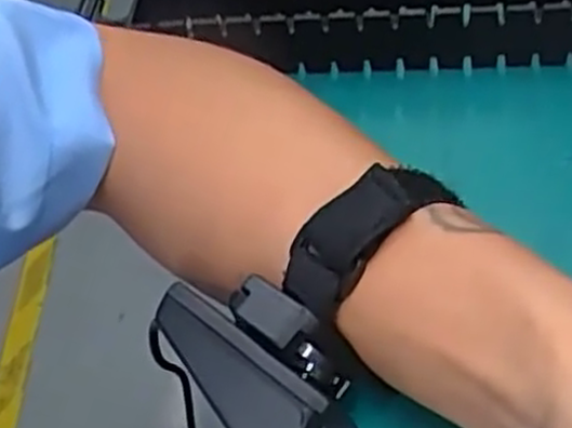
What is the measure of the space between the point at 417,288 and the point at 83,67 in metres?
0.149

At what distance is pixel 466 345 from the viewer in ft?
0.746

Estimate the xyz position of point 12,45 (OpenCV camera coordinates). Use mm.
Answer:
(-91, -56, 297)

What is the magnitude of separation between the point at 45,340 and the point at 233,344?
1.025 m

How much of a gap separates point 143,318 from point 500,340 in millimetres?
989

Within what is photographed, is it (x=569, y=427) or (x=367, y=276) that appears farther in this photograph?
(x=367, y=276)

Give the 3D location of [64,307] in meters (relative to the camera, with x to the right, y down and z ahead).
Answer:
(-0.304, 0.130, 1.209)

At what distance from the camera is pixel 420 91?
39.2 centimetres

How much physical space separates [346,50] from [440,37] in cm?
4.3

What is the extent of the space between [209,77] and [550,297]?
0.156 meters

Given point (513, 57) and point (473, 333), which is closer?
point (473, 333)

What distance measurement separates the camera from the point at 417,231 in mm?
253

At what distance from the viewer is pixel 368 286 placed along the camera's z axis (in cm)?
25.5

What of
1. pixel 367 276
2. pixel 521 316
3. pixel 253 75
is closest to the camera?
pixel 521 316

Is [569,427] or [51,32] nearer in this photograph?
[569,427]

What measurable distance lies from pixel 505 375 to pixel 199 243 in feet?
0.402

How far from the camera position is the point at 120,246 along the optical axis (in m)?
1.125

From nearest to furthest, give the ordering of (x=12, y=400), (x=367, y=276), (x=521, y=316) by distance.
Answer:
(x=521, y=316) < (x=367, y=276) < (x=12, y=400)

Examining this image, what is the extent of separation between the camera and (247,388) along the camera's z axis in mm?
250

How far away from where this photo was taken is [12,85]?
11.76 inches

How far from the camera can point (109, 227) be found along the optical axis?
3.678 ft

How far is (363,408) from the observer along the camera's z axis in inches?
10.84

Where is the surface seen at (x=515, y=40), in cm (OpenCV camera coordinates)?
(10.2, -7.7, 36.8)
